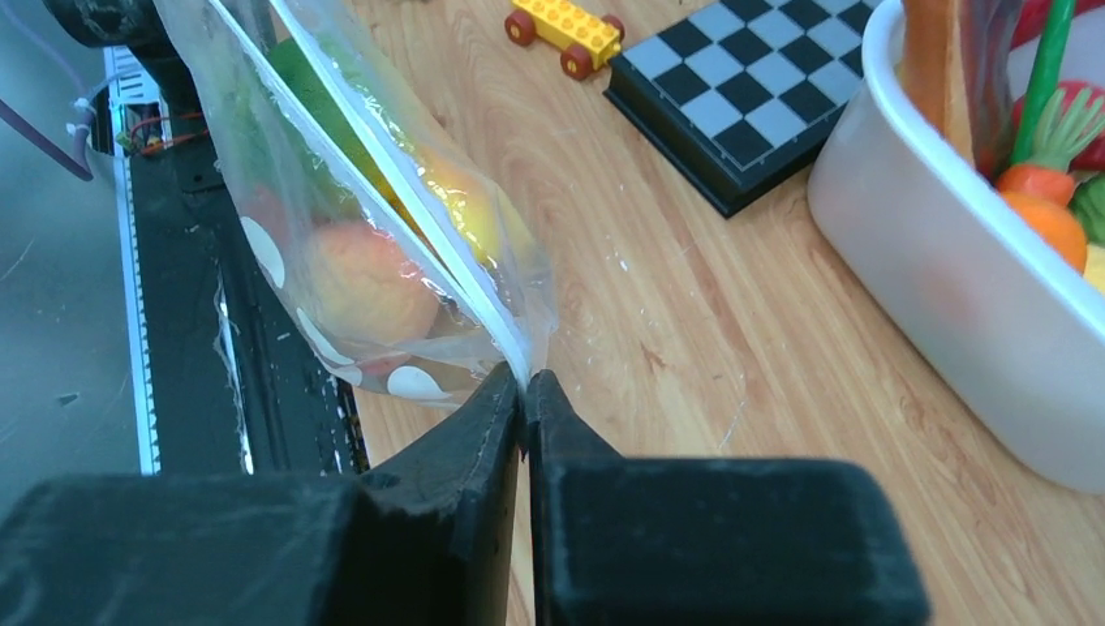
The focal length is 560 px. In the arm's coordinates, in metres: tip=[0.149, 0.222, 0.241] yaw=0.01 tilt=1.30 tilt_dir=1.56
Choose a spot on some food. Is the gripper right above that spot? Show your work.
Food: pixel (1045, 215)
Spot straight below the gripper: (521, 483)
Offset right in the picture ~ 0.297 m
Offset up in the picture ~ 0.134 m
Picture right, in the arm's axes = (cos(yaw), sin(yaw)) = (cos(0.01), sin(0.01)) = (1.000, 0.010)
Picture up, in the arm's axes = (-sin(yaw), cos(yaw)) = (-0.010, 1.000)
Move = offset right * picture right + offset up * picture up = 0.297 * (1.000, 0.010) + 0.134 * (-0.010, 1.000) = (0.296, 0.137) m
Target = tip + move = (0.149, 0.222) + (0.296, 0.137) = (0.445, 0.359) m
Distance to move = sqrt(0.296**2 + 0.137**2) = 0.326 m
Lined up (within 0.02 m)? 0.326 >= 0.02, so no
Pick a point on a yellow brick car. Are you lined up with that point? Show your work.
Yellow brick car: pixel (581, 58)
Spot straight below the gripper: (521, 483)
Offset right in the picture ~ 0.044 m
Offset up in the picture ~ 0.341 m
Picture right, in the arm's axes = (cos(yaw), sin(yaw)) = (cos(0.01), sin(0.01)) = (1.000, 0.010)
Picture up, in the arm's axes = (-sin(yaw), cos(yaw)) = (-0.010, 1.000)
Move = offset right * picture right + offset up * picture up = 0.044 * (1.000, 0.010) + 0.341 * (-0.010, 1.000) = (0.041, 0.341) m
Target = tip + move = (0.149, 0.222) + (0.041, 0.341) = (0.190, 0.563) m
Distance to move = sqrt(0.041**2 + 0.341**2) = 0.343 m
Lined up (within 0.02 m)? 0.343 >= 0.02, so no
